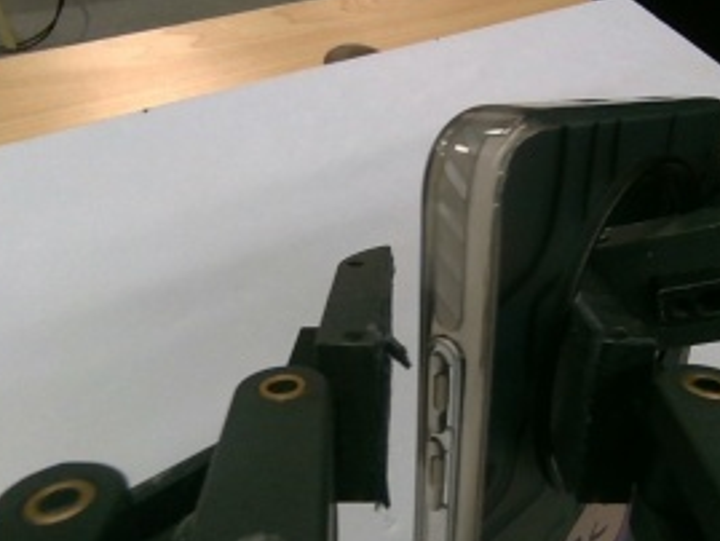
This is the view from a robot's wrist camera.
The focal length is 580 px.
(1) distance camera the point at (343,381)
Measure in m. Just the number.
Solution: 0.080
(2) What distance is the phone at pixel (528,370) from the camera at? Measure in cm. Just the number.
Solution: 8.1
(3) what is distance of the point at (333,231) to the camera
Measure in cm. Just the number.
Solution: 29.2
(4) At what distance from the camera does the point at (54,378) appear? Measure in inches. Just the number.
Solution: 9.2
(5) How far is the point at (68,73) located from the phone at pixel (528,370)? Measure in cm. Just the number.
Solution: 38.0
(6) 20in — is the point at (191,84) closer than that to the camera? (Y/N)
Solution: Y
